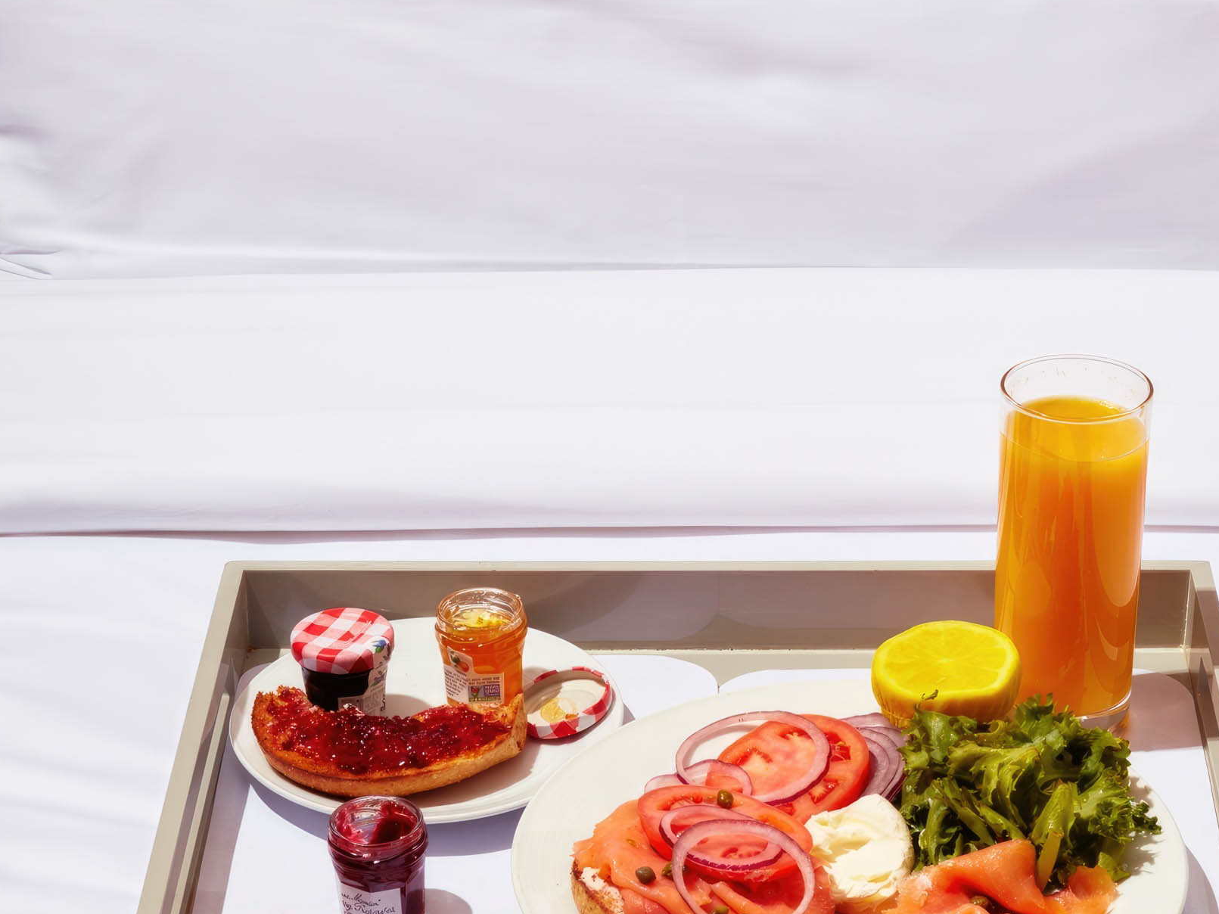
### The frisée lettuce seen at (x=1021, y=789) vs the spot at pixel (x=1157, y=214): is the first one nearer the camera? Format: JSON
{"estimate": true}

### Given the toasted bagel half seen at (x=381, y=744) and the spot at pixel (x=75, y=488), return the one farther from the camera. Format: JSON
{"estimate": "spot at pixel (x=75, y=488)"}

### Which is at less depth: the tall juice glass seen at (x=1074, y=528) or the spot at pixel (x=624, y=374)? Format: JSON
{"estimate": "tall juice glass seen at (x=1074, y=528)"}

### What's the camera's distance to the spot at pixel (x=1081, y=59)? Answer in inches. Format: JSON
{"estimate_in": 66.4}

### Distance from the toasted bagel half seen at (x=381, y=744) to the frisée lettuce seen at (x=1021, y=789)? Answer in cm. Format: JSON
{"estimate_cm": 28.8}

